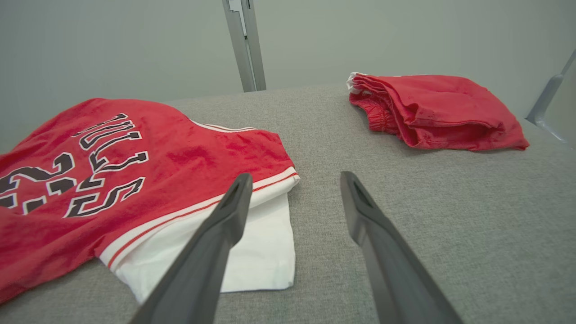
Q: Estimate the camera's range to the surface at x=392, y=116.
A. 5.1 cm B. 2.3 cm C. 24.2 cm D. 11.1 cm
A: C. 24.2 cm
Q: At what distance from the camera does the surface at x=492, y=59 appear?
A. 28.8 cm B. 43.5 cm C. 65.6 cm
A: C. 65.6 cm
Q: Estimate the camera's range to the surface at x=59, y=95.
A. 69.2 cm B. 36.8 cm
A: A. 69.2 cm
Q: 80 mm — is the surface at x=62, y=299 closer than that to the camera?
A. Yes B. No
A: B. No
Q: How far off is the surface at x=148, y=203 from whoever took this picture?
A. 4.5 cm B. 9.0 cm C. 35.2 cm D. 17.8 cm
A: D. 17.8 cm
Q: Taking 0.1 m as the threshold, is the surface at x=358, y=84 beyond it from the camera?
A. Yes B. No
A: A. Yes
